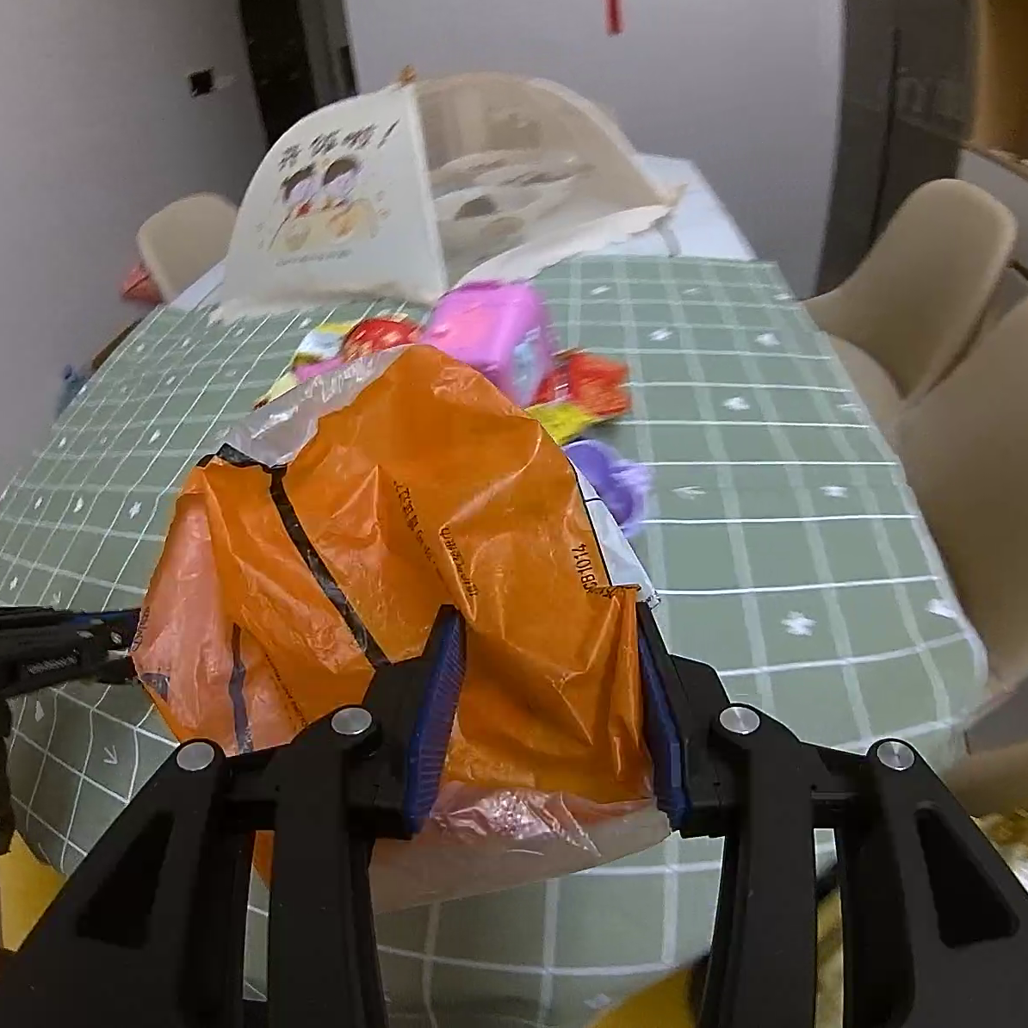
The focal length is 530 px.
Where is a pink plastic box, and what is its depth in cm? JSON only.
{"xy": [491, 326], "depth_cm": 33.2}
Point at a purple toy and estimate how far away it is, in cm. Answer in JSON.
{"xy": [620, 481], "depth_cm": 29.0}
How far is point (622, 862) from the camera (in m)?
0.18
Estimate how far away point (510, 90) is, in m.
0.61
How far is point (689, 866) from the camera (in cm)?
17.8
